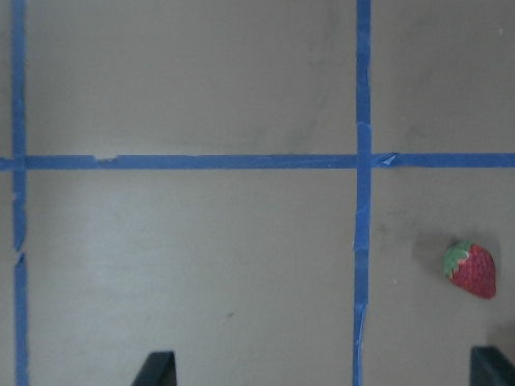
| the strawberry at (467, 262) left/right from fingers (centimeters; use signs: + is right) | 10.7 |
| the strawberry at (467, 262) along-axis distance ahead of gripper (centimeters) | 15.6 |
